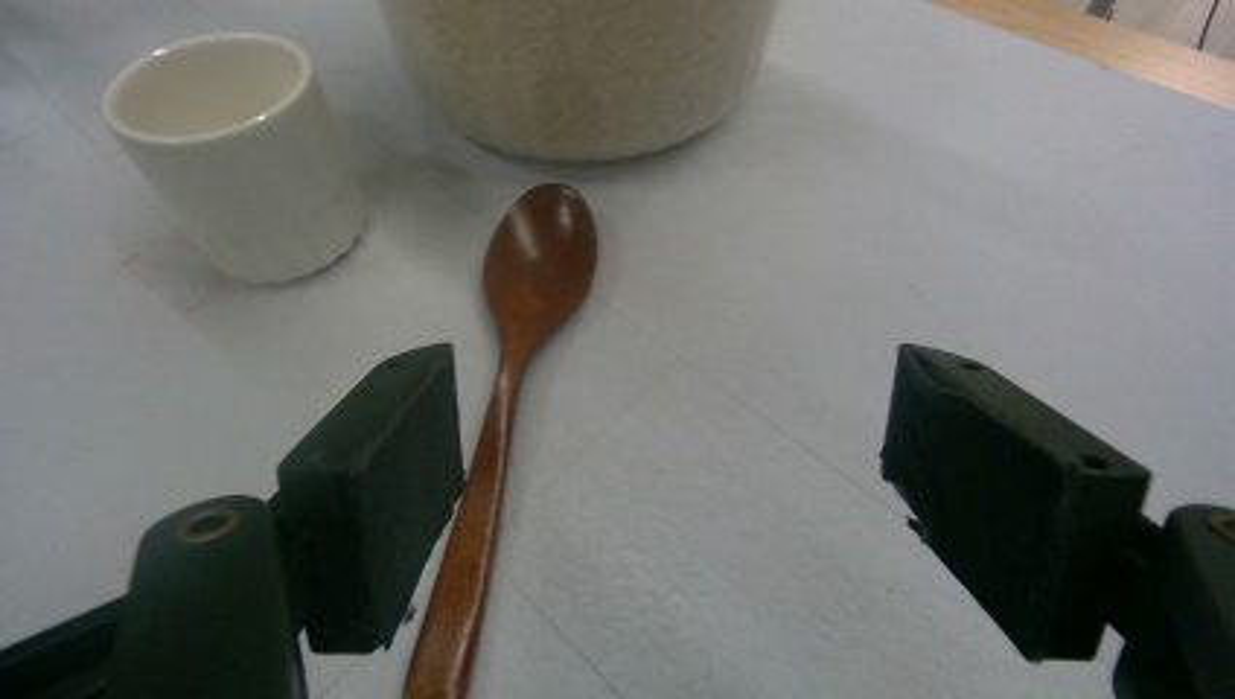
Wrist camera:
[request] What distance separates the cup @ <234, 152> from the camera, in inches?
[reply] about 7.5 inches
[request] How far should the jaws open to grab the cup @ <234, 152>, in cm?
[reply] about 5.9 centimetres
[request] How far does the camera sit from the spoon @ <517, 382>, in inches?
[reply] about 8.3 inches
